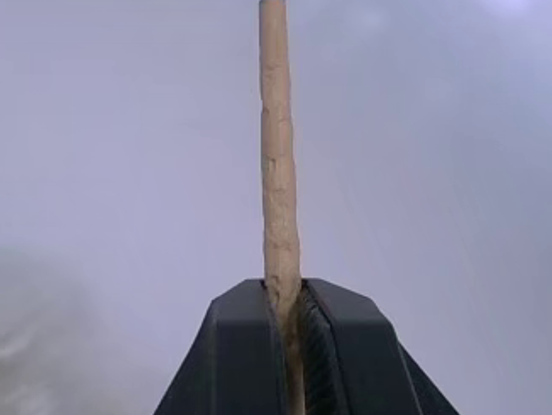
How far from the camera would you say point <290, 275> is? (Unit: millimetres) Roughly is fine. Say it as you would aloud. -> One hundred millimetres.
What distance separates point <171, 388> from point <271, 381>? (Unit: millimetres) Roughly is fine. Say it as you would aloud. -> Twelve millimetres.
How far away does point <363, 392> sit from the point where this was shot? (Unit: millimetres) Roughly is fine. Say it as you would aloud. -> Sixty-eight millimetres.
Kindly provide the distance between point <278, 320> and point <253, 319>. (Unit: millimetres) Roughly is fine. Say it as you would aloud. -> Ten millimetres.
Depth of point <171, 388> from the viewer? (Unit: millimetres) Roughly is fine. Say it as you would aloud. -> Seventy-two millimetres.
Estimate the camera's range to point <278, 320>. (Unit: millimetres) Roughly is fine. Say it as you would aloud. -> Eighty-seven millimetres.
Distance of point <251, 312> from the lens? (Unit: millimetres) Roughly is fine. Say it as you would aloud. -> Eighty millimetres.
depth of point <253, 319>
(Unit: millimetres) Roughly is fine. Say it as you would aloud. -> Seventy-eight millimetres.
